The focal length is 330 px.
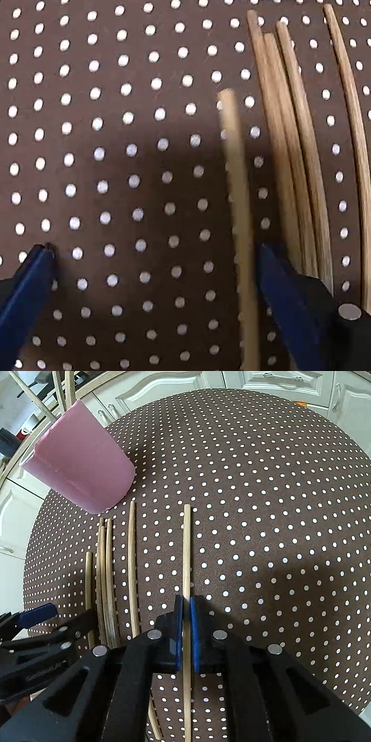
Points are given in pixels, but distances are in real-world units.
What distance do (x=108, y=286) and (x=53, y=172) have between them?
0.151 ft

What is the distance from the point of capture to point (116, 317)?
113mm

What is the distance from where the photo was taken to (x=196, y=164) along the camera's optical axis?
0.387 ft

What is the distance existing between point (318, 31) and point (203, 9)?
52 millimetres

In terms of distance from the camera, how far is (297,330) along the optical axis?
0.267 ft

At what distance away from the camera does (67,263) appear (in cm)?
11.2

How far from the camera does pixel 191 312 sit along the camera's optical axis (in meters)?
0.12

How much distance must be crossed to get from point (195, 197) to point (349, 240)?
0.07 metres

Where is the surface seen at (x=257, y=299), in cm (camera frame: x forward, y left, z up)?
(11.7, -2.8, -4.3)

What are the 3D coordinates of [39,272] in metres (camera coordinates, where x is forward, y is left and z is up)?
(0.098, 0.047, -0.029)

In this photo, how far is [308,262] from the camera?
0.12 meters

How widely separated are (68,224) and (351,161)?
0.11m

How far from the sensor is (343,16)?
128 millimetres

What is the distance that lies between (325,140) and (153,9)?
0.09 m

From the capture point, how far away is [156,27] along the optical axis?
119 millimetres

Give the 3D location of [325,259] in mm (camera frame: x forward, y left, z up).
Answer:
(118, -55, -29)

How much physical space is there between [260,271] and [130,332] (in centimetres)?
5.2

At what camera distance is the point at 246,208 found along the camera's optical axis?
0.389 feet
